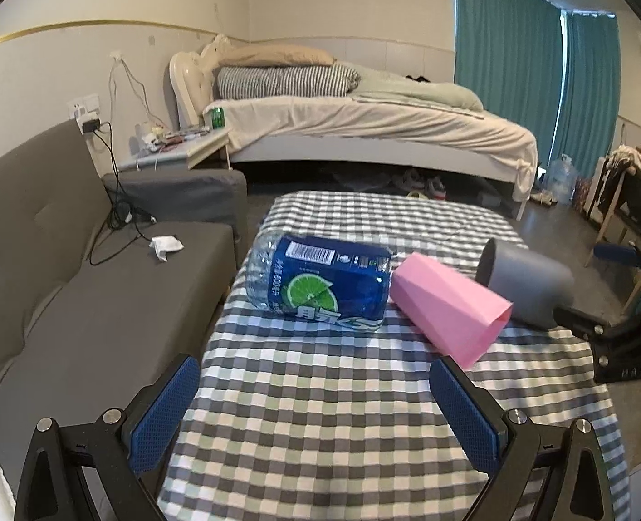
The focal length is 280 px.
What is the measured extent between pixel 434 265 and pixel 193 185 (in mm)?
769

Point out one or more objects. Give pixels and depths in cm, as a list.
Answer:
- pink faceted cup [449, 307]: 18.4 cm
- bed [369, 116]: 130.9 cm
- grey sofa [75, 284]: 55.8 cm
- grey cup [524, 282]: 20.3 cm
- checked tablecloth [324, 420]: 16.7 cm
- blue-labelled plastic bottle [324, 280]: 20.1 cm

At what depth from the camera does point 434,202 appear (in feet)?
1.449

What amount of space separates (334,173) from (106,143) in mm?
1417

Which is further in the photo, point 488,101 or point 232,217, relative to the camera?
point 488,101

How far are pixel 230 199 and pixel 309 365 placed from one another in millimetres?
689

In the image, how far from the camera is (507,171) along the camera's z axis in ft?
4.334

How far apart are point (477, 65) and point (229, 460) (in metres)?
3.473

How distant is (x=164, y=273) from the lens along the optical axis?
1.983ft

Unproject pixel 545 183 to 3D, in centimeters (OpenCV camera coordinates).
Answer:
(232.0, -83.6, 210.7)

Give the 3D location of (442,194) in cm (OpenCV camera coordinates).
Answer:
(73.5, -40.4, 154.9)

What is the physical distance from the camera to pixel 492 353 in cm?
20.4

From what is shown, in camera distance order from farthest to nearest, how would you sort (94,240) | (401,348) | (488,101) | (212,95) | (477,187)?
(488,101) > (477,187) > (212,95) > (94,240) > (401,348)

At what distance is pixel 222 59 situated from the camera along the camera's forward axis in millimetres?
1387

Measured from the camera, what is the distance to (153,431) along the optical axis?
0.201 feet

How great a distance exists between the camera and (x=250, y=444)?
15.0 centimetres

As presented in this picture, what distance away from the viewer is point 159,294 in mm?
550

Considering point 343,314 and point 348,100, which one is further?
point 348,100
